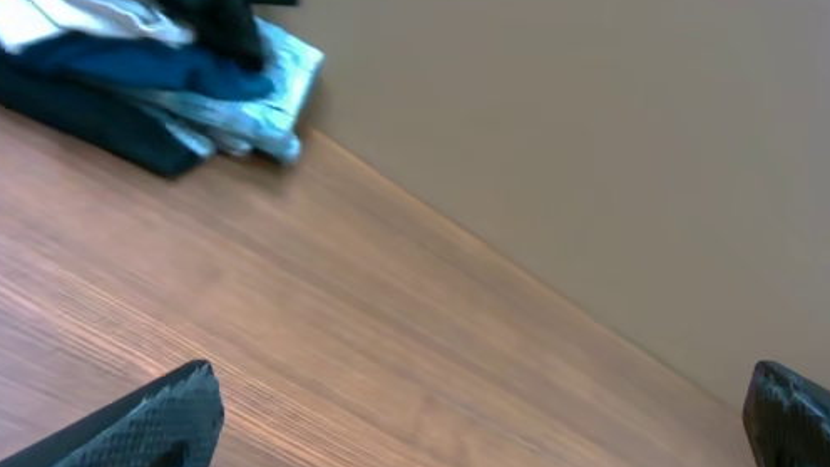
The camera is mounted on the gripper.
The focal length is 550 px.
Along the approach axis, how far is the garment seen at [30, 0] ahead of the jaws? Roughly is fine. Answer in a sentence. That'd be 10 inches.
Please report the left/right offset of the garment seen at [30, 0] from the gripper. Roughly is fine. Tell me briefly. 11 inches left, approximately.
